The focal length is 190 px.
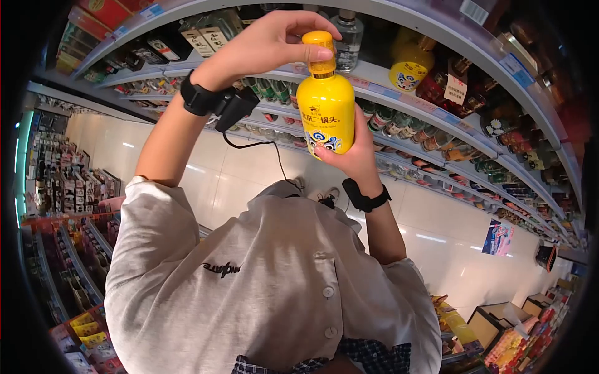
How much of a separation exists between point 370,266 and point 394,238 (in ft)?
0.461

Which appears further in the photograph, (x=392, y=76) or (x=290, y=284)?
(x=392, y=76)

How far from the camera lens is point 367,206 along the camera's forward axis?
0.356 meters

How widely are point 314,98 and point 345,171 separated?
0.129 metres

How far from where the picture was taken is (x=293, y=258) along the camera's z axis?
20.0 cm

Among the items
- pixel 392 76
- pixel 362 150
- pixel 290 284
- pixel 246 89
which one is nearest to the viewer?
pixel 290 284

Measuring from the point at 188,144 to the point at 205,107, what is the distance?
0.235ft

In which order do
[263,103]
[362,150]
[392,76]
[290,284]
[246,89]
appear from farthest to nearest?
1. [263,103]
2. [392,76]
3. [362,150]
4. [246,89]
5. [290,284]

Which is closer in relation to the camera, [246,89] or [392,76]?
[246,89]

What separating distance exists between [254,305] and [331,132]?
235mm

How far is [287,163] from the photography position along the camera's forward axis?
147.7 cm

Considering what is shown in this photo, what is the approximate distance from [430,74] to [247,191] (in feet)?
5.121

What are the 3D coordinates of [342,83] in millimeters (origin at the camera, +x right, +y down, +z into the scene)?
(52, -141, 233)

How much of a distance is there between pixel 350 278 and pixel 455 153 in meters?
0.786

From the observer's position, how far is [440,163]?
0.735 metres

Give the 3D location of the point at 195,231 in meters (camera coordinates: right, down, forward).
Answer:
(-0.166, 0.069, 0.254)

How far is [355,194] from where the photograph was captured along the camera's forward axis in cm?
37.8

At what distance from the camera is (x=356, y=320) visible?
151 mm

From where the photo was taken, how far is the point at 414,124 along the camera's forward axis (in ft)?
1.869

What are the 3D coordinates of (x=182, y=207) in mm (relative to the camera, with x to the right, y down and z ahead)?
(-180, 30, 242)

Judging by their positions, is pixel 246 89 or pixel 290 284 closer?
pixel 290 284

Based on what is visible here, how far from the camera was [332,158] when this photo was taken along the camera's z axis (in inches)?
11.63

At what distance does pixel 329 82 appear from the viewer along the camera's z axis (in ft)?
0.749
